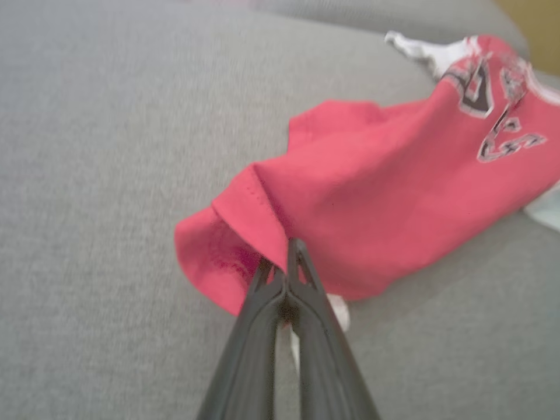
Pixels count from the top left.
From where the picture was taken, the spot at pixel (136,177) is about 16.6 centimeters away.
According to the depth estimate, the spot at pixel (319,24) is 32.8 centimeters from the camera.
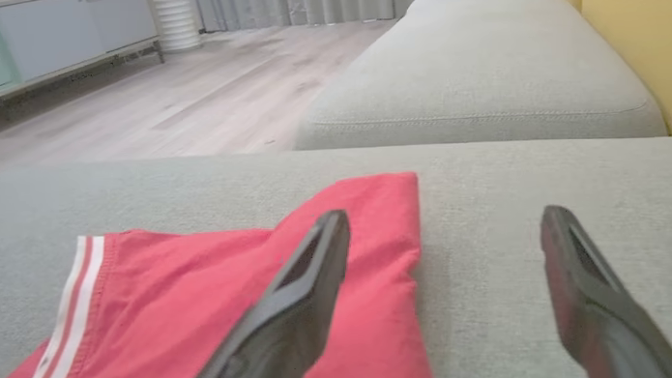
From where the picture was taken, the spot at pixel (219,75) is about 271.5 centimeters away.
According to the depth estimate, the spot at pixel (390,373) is 19.7 centimeters from the camera.
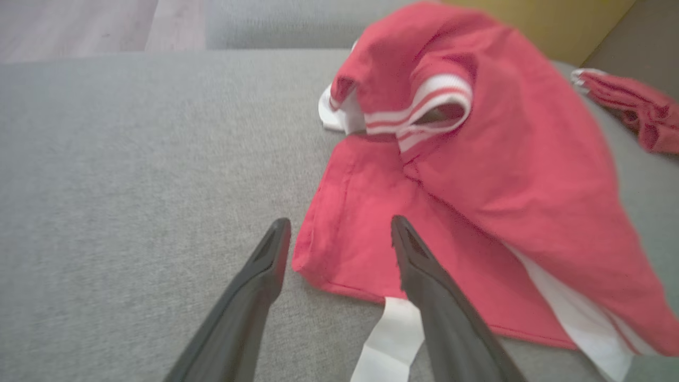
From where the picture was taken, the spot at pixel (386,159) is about 17.8 centimeters away.
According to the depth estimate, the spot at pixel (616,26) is 57.4 centimeters from the camera.
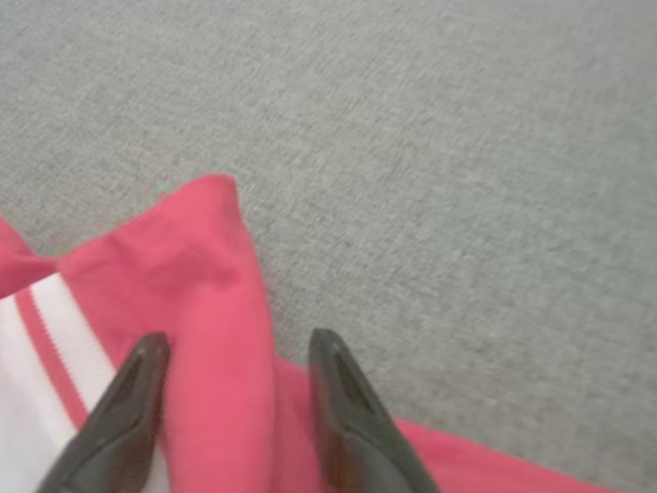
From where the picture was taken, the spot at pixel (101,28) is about 19.1 centimeters away.
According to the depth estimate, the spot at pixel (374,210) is 14.1 centimeters from the camera.
